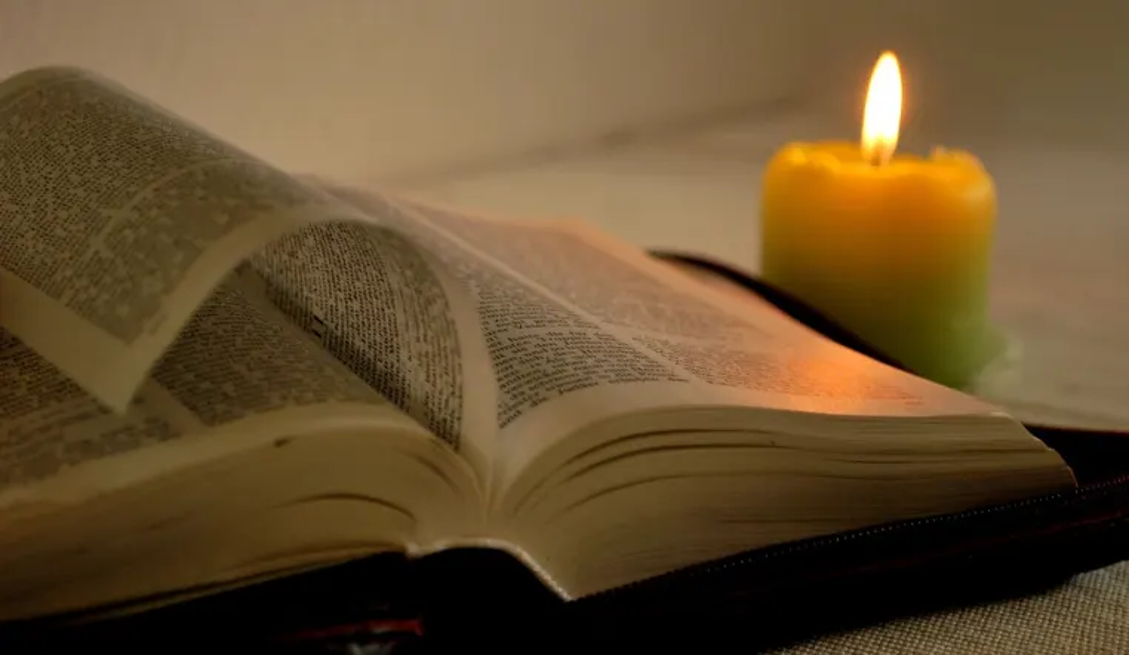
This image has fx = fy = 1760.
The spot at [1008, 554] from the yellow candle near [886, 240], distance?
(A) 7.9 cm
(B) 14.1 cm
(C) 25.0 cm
(B) 14.1 cm
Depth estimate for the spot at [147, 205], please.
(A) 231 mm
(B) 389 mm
(B) 389 mm
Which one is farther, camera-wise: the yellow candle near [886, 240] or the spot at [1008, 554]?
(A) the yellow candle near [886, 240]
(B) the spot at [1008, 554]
(A) the yellow candle near [886, 240]
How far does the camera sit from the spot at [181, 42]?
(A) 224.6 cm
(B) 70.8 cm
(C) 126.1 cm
(B) 70.8 cm
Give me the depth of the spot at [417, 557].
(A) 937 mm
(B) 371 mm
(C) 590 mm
(B) 371 mm
